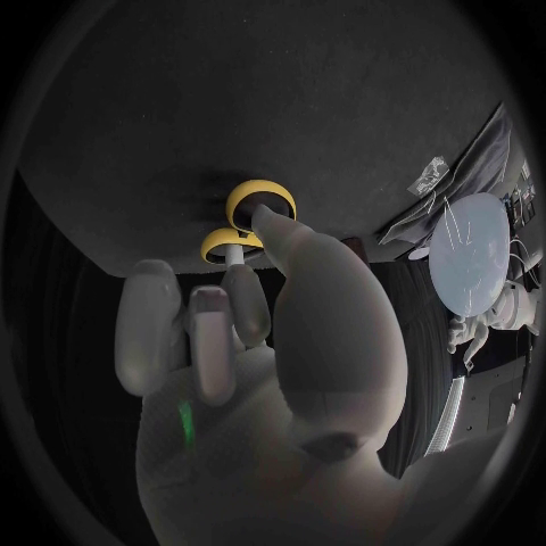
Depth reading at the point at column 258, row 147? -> approx. 96 millimeters
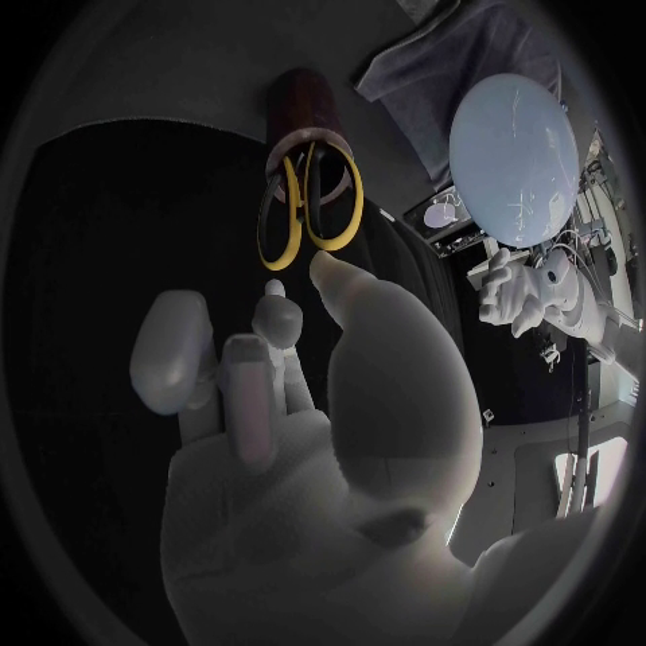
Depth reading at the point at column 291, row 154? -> approx. 126 millimeters
